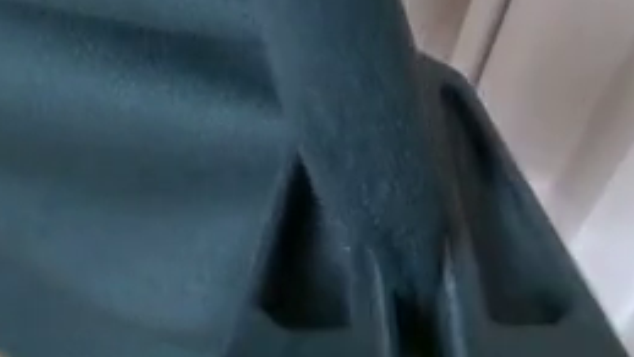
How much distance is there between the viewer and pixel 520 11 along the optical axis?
2.744ft

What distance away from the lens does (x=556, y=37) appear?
85.9 cm

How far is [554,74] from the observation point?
2.966 feet

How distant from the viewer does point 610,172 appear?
2.891 ft
